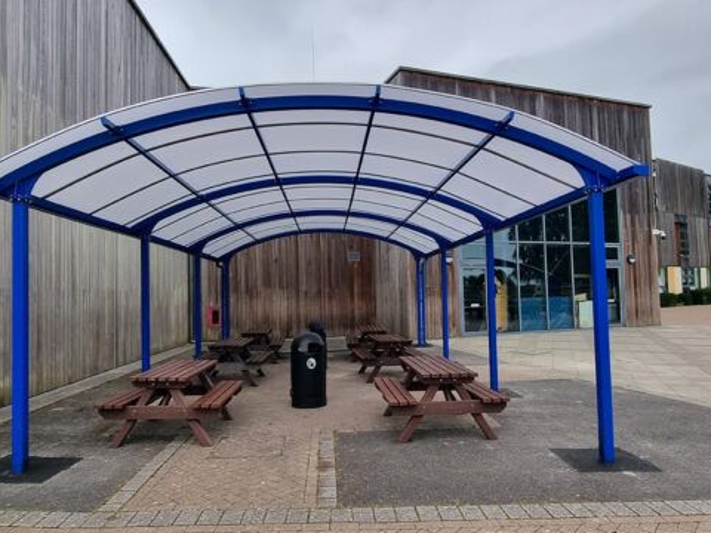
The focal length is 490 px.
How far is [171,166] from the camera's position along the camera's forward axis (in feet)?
18.6

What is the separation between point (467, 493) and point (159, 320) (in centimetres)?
1094

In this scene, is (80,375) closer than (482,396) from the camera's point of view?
No

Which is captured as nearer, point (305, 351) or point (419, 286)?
point (305, 351)

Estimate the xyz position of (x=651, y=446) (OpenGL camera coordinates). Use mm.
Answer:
(2744, -1674, -4665)

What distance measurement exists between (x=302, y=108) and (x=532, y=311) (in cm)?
1351

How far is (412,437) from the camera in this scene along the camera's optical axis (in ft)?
16.2

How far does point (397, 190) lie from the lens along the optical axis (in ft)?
23.8

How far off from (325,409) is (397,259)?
9.18m

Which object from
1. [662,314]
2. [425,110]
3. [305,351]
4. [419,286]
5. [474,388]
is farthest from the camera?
[662,314]

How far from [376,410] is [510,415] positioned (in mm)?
1578

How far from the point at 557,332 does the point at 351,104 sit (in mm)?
13940

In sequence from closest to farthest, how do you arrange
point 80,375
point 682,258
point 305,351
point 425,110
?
point 425,110
point 305,351
point 80,375
point 682,258

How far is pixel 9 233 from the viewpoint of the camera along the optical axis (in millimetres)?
6495

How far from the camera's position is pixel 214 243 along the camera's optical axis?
1083 centimetres

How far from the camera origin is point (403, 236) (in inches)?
424

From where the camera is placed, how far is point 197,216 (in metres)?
8.27

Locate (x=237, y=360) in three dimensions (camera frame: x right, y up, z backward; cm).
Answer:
(-216, -172, -887)

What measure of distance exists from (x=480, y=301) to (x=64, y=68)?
12.4 m

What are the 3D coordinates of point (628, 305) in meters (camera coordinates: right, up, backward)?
(9.70, -1.39, -17.79)

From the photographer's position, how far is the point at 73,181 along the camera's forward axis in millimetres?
4796

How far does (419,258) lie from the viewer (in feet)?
39.7

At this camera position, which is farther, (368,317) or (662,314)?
(662,314)
